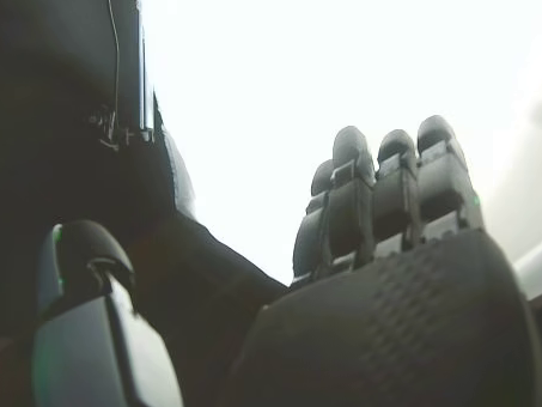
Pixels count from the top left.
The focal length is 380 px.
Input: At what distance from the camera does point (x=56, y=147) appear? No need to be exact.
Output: 0.57 metres.
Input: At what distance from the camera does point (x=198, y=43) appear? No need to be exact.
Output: 0.43 metres.
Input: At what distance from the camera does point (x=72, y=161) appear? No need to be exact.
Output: 0.59 metres.
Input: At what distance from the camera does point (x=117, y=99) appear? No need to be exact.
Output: 0.52 metres.
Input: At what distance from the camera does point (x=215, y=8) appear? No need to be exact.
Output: 0.38 metres.
